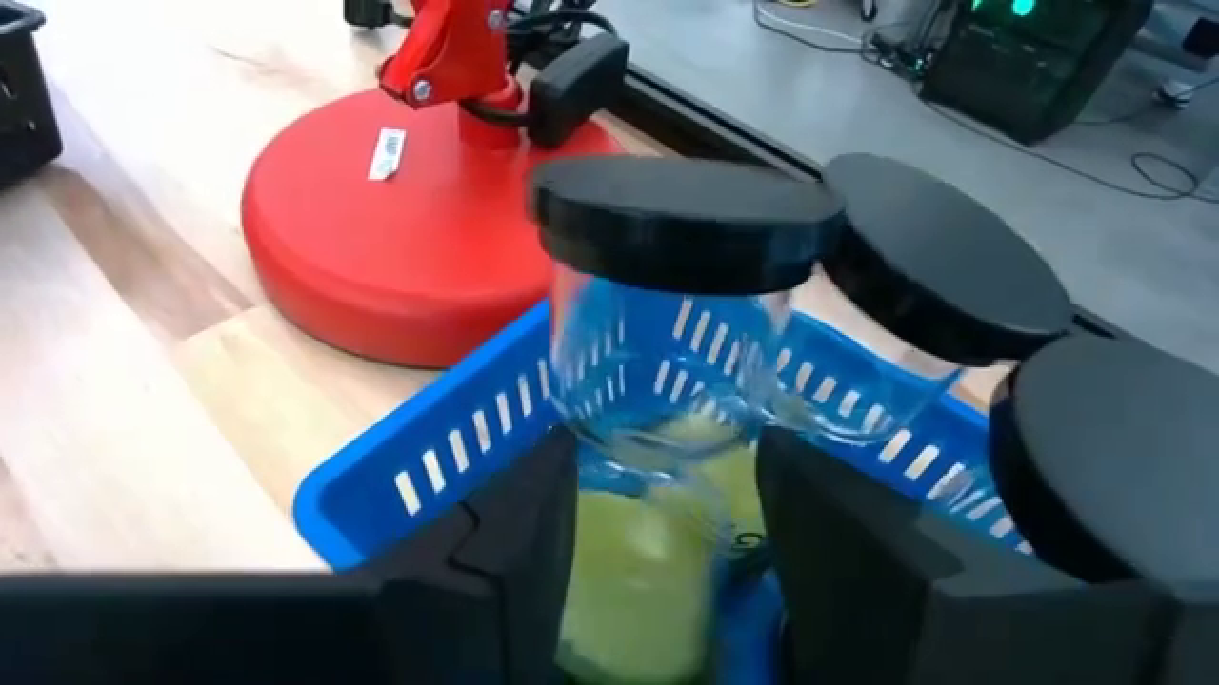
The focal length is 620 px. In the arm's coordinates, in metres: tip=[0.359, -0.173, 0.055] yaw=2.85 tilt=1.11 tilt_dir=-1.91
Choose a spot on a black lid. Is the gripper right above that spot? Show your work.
Black lid: pixel (682, 229)
Where the gripper would land: (669, 450)
Gap right in the picture ≈ -0.007 m, ignoring height (the point only appears right of the landing spot because of the viewpoint)
Gap up in the picture ≈ 0.001 m
Picture right, in the arm's axes = (cos(yaw), sin(yaw)) = (cos(2.85), sin(2.85)) = (-0.958, 0.287)
Picture up, in the arm's axes = (-sin(yaw), cos(yaw)) = (-0.287, -0.958)
Move = gap right × picture right + gap up × picture up = -0.007 × (-0.958, 0.287) + 0.001 × (-0.287, -0.958) = (0.006, -0.003) m
Goal = tip + move = (0.359, -0.173) + (0.006, -0.003) = (0.365, -0.176) m
Distance to move = √(0.006² + (-0.003)²) = 0.007 m
Lined up (within 0.02 m)? 0.007 < 0.02, so yes
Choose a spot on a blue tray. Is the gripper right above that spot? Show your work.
Blue tray: pixel (439, 467)
Where the gripper would land: (669, 450)
Gap right in the picture ≈ -0.044 m
Gap up in the picture ≈ 0.010 m, ignoring height (the point only appears below the landing spot because of the viewpoint)
Picture right, in the arm's axes = (cos(yaw), sin(yaw)) = (cos(2.85), sin(2.85)) = (-0.958, 0.287)
Picture up, in the arm's axes = (-sin(yaw), cos(yaw)) = (-0.287, -0.958)
Move = gap right × picture right + gap up × picture up = -0.044 × (-0.958, 0.287) + 0.010 × (-0.287, -0.958) = (0.039, -0.022) m
Goal = tip + move = (0.359, -0.173) + (0.039, -0.022) = (0.398, -0.195) m
Distance to move = √(0.039² + (-0.022)²) = 0.045 m
Lined up (within 0.02 m)? 0.045 ≥ 0.02, so no
